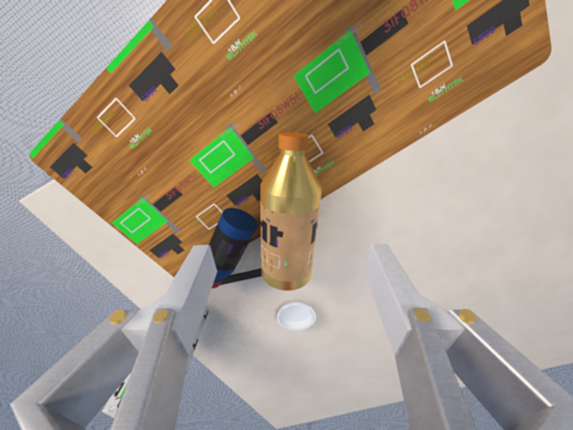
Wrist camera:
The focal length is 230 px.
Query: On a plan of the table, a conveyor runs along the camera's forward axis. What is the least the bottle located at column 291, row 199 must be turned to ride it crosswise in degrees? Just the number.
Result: 88
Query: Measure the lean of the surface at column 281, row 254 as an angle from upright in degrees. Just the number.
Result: 77
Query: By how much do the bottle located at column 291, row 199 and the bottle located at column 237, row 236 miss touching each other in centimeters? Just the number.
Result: 0.6
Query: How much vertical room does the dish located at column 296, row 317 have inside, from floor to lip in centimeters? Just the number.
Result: 1.1
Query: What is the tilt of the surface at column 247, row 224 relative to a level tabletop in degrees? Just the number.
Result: 90
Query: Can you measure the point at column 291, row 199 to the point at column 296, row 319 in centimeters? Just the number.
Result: 26.8
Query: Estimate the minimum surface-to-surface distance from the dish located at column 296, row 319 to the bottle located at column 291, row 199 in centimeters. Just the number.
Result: 8.5
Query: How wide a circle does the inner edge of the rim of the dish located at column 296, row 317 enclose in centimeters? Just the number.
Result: 6.0
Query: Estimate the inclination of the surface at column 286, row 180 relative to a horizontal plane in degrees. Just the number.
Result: 33
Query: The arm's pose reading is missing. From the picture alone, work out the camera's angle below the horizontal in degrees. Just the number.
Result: 62
